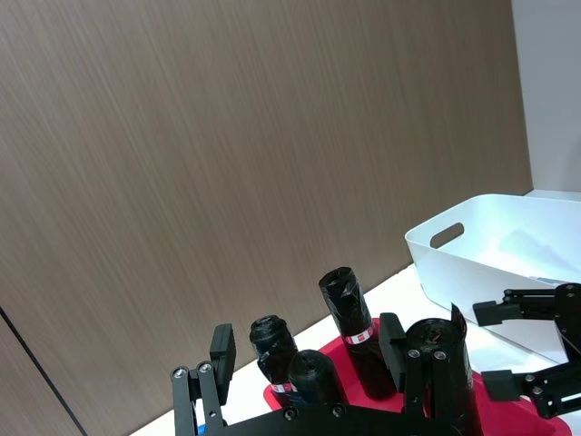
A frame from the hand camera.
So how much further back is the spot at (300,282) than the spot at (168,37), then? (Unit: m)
0.133

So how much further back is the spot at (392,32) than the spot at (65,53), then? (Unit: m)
0.194

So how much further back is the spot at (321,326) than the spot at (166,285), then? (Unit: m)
0.108

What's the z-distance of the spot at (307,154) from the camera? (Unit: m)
0.578

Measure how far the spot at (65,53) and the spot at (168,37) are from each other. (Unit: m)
0.123

